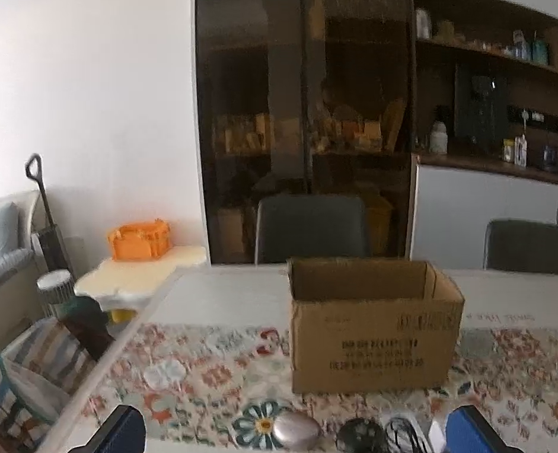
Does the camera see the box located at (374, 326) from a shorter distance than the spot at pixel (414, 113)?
Yes.
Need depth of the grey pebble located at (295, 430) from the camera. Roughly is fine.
About 38 cm.
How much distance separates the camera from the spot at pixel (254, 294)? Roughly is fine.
About 79 cm.
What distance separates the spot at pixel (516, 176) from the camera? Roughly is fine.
About 120 cm.
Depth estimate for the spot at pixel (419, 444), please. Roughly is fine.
About 35 cm.
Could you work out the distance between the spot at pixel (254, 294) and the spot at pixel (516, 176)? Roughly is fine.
About 111 cm.
